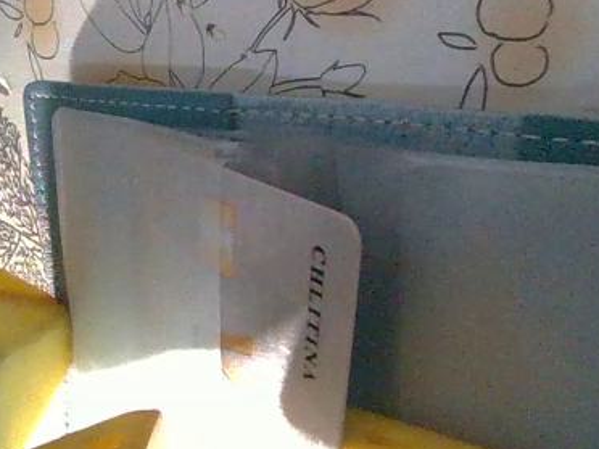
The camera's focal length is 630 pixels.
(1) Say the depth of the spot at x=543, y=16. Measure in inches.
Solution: Close to 3 in.
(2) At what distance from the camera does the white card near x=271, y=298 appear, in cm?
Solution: 9 cm.
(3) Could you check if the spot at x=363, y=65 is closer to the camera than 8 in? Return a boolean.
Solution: true
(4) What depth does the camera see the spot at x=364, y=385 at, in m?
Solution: 0.09 m from the camera.
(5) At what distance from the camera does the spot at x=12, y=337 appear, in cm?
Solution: The spot at x=12, y=337 sits about 12 cm away.
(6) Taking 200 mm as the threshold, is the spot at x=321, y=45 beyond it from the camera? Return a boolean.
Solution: false
